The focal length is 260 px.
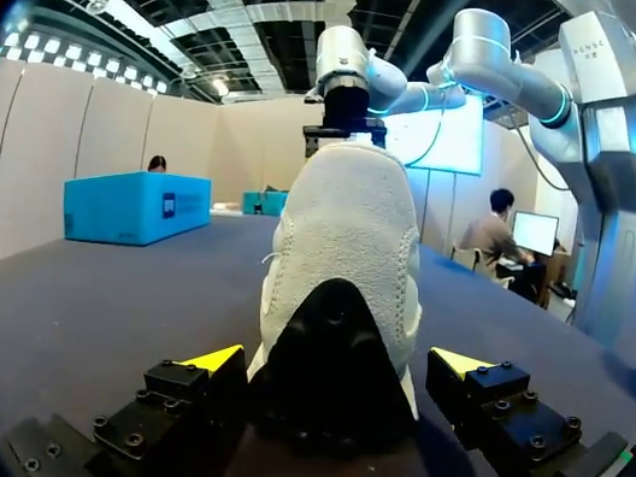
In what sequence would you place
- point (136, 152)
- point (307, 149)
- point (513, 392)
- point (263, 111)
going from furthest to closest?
1. point (263, 111)
2. point (136, 152)
3. point (307, 149)
4. point (513, 392)

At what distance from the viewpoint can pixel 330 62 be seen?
0.381 m

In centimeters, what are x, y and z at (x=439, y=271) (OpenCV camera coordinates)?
(21.4, 5.7, 41.3)

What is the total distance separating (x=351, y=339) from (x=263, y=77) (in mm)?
5879

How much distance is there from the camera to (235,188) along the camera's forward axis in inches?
100.97

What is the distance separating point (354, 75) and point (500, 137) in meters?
2.476

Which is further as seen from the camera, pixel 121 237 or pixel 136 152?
pixel 136 152

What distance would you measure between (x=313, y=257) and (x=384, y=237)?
0.086 feet

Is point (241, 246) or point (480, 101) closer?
point (241, 246)

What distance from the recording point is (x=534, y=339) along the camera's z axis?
6.63 inches

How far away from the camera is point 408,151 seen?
5.995 ft

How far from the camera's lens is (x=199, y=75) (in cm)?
437.6

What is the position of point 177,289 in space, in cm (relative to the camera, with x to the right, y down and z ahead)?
(-15.3, 5.2, 24.2)

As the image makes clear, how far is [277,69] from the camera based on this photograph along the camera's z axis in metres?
4.435

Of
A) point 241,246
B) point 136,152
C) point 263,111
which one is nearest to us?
point 241,246

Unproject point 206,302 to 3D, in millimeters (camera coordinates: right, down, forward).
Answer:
(-109, 60, 224)

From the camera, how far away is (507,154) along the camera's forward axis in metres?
1.986

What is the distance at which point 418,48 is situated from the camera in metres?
3.329

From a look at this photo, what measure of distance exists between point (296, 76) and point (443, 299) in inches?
231.75

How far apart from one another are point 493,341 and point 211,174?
9.385 feet

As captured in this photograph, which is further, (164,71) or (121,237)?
(164,71)

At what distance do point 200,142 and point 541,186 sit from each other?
3.900m

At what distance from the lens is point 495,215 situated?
175.5 cm
